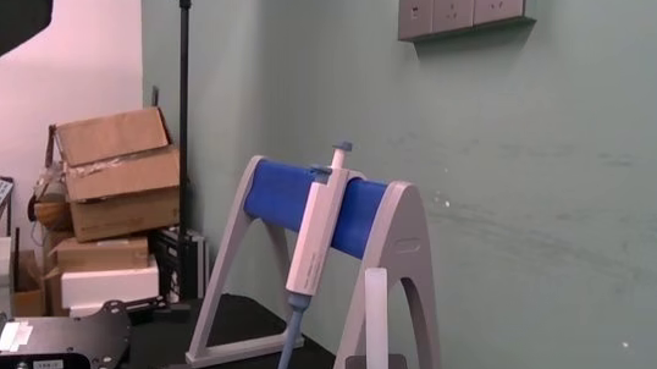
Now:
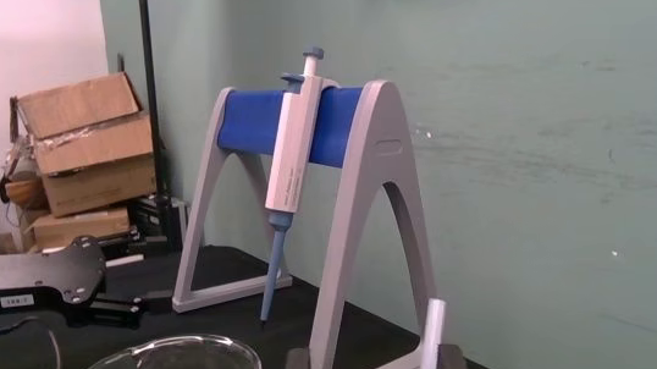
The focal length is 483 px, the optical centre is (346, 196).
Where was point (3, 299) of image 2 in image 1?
[35, 363]
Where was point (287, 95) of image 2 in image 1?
[315, 185]
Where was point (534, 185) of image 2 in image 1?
[548, 266]
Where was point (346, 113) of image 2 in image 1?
[369, 207]
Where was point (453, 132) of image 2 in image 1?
[471, 205]
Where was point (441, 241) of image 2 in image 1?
[453, 309]
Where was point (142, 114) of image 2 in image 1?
[171, 147]
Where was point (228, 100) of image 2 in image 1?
[258, 169]
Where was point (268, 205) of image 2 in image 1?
[288, 286]
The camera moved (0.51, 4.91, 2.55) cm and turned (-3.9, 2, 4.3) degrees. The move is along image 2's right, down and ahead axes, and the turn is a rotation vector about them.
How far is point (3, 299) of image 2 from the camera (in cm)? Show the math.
Match in image 1: (35, 363)
Lens distortion: small
Without the rotation = (35, 363) rotated by (3.9, -2, -4.3) degrees = (30, 354)
Disparity in y = 354 - 299 = 55 px
Pixels from centre = 354 - 196 = 158 px
Depth = (focal length * move down - pixels from centre * move ahead) / disparity = (483 * 4.91 - 158 * 2.55) / 55 = (2371.53 - 402.9) / 55 = 1968.63 / 55 = 35.8 cm
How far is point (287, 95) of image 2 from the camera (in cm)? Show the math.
Match in image 1: (315, 185)
Lens distortion: small
Without the rotation = (315, 185) rotated by (3.9, -2, -4.3) degrees = (296, 155)
Disparity in y = 155 - 95 = 60 px
Pixels from centre = 155 - 196 = -41 px
Depth = (focal length * move down - pixels from centre * move ahead) / disparity = (483 * 4.91 - (-41) * 2.55) / 60 = (2371.53 - (-104.55)) / 60 = 2476.08 / 60 = 41.3 cm
